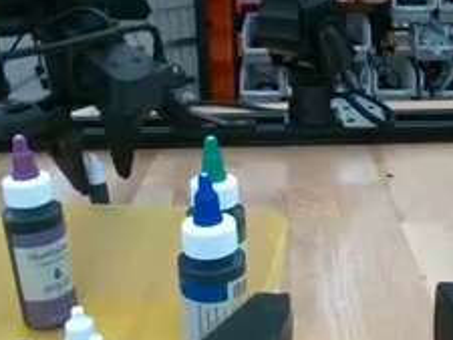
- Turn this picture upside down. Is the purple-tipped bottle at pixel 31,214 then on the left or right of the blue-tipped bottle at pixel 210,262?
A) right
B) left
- A
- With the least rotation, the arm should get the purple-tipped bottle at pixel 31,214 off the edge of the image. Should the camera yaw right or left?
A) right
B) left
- A
